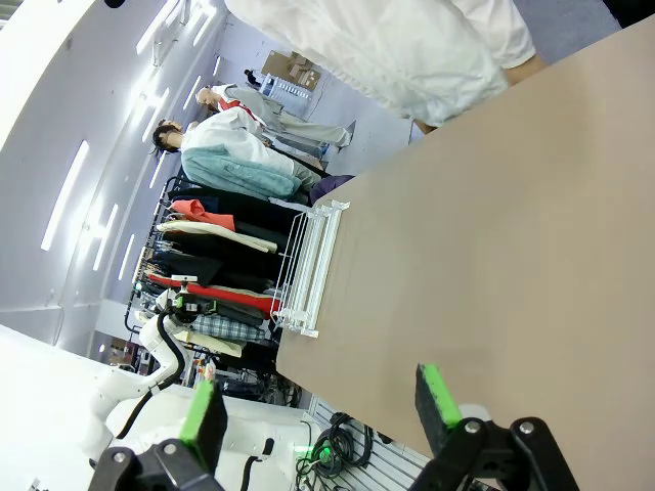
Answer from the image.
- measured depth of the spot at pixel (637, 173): 29 centimetres
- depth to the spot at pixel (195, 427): 11 centimetres
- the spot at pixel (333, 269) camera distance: 103 centimetres
